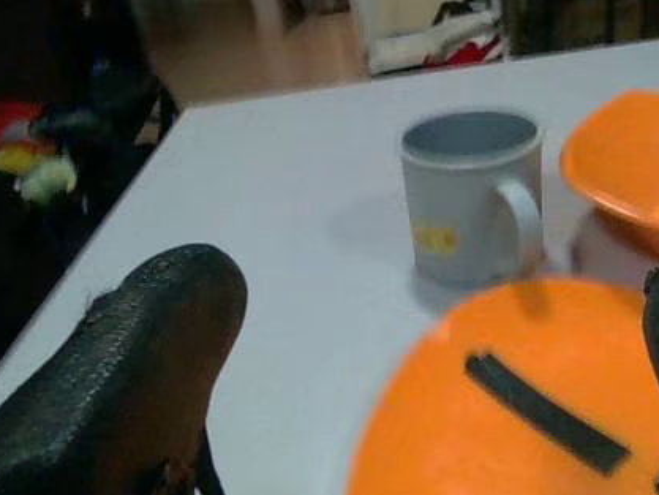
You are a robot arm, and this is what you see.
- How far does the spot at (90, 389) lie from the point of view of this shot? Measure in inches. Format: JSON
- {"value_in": 2.6}
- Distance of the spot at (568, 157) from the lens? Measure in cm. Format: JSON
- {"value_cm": 35.7}
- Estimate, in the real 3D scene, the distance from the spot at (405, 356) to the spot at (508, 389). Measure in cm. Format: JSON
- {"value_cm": 6.2}
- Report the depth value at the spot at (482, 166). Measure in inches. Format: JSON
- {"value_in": 12.3}
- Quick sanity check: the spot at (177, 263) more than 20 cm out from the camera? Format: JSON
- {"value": false}
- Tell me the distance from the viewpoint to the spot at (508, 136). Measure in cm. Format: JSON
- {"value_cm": 37.0}
